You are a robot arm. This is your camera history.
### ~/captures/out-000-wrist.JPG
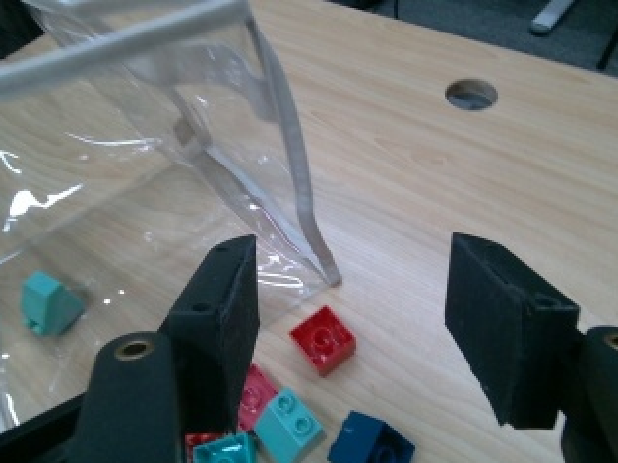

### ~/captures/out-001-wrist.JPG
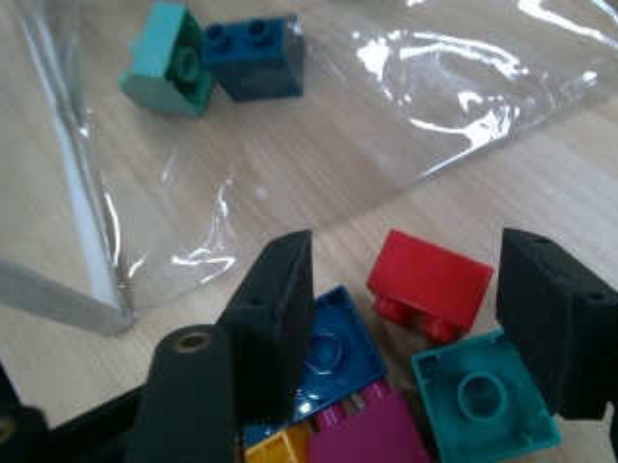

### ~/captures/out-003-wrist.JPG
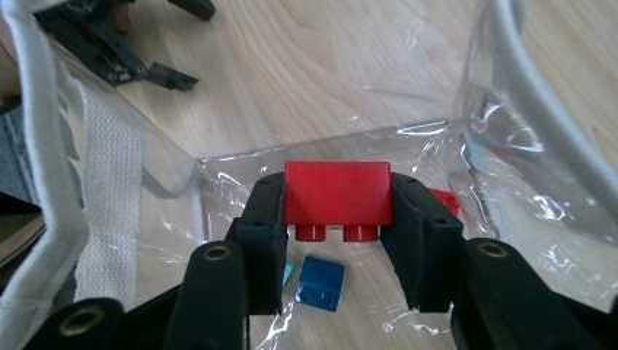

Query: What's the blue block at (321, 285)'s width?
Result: Approximately 1.2 inches
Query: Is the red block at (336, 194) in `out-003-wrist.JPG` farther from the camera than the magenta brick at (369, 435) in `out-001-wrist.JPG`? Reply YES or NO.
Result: NO
